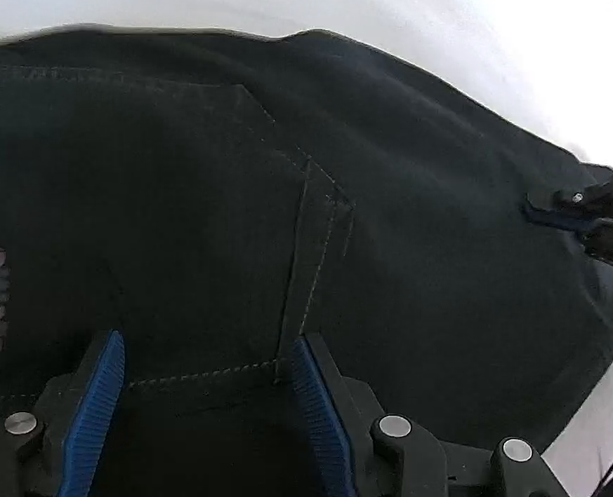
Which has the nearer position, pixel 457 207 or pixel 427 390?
pixel 427 390

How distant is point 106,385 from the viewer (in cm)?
9.6

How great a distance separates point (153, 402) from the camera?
124 millimetres

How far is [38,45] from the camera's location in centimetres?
15.0

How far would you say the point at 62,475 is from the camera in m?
0.061

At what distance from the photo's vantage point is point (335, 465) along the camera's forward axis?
8.1 cm

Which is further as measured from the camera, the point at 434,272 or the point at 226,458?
the point at 434,272

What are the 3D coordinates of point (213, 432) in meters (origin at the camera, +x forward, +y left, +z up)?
(0.130, 0.028, -0.060)

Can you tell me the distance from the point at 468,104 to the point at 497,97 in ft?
0.807

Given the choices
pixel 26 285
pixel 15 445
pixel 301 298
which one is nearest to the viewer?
pixel 15 445

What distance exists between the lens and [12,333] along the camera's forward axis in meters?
0.105

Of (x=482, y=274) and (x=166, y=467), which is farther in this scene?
(x=482, y=274)

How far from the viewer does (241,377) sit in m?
0.144

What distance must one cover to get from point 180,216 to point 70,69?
0.079 m

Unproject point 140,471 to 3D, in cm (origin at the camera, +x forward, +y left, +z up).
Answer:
(11.2, 4.6, -6.8)

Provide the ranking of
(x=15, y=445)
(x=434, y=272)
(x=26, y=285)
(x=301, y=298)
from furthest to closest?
(x=434, y=272)
(x=301, y=298)
(x=26, y=285)
(x=15, y=445)

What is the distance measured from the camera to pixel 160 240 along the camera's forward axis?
0.144 metres

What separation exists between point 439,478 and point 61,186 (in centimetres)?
13.8

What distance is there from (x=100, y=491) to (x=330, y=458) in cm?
7.1

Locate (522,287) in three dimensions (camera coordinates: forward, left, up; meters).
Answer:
(0.242, -0.133, -0.024)

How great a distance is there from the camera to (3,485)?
0.053 meters

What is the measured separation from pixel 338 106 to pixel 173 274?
0.137 meters

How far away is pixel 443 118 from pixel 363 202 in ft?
0.393
